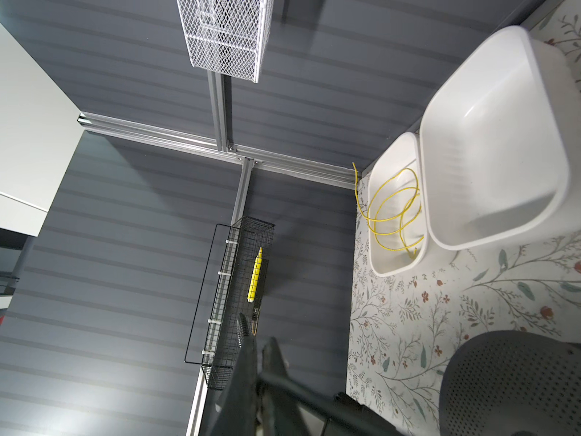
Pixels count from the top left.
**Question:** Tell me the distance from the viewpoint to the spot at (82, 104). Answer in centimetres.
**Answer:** around 68.1 centimetres

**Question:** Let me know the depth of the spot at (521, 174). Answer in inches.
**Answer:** around 13.3 inches

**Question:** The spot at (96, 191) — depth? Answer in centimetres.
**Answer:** around 69.5 centimetres

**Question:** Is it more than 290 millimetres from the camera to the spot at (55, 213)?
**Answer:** yep

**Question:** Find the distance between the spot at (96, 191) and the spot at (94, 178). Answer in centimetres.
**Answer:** around 4.6 centimetres

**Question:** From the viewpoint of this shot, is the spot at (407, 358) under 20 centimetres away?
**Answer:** nope

